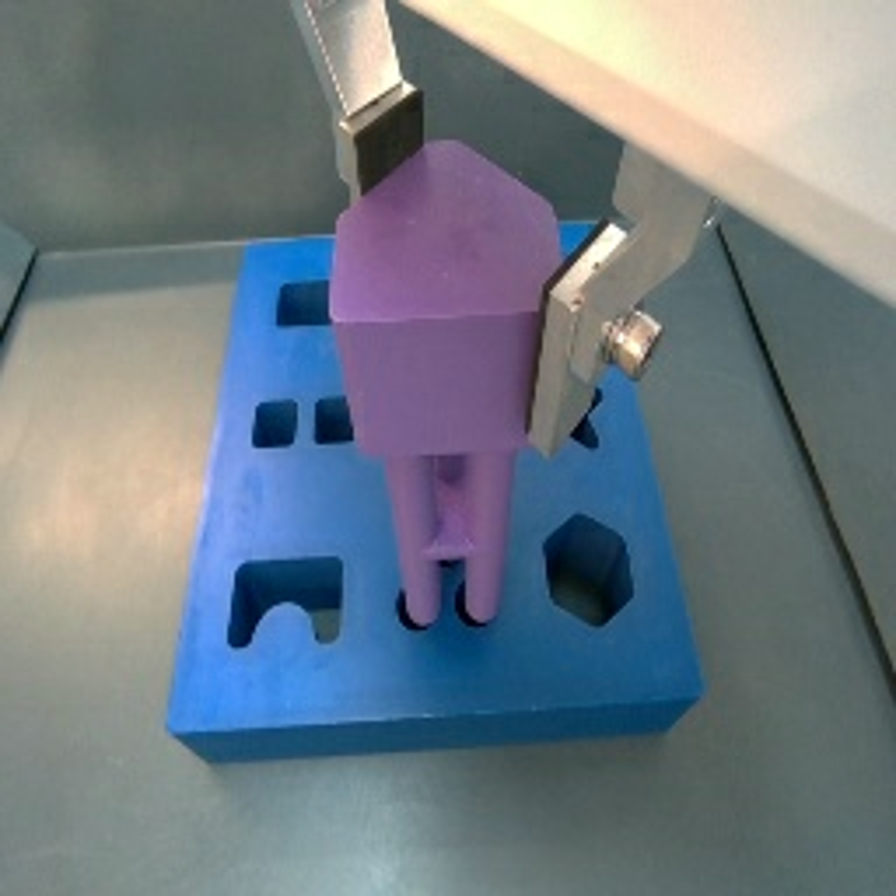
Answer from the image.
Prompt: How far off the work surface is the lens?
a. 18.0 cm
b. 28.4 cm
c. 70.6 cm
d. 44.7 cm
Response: b

